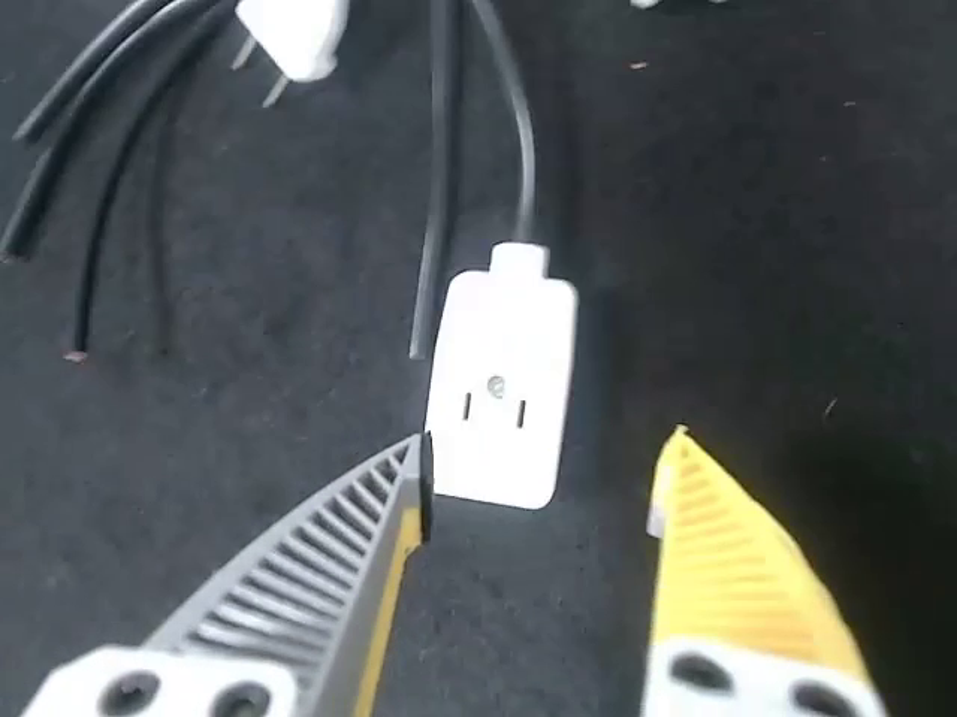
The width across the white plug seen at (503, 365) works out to 1.1in.
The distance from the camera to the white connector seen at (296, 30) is 6.4in.
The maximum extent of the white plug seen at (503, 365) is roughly 2.1in.
